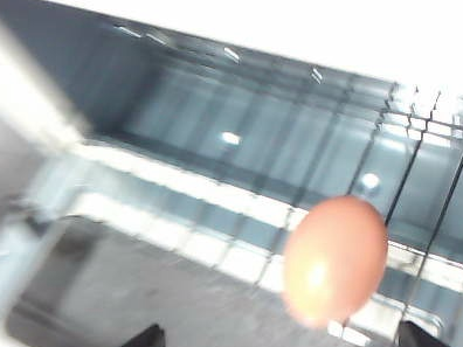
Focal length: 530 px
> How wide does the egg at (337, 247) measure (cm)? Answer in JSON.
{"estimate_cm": 4.8}
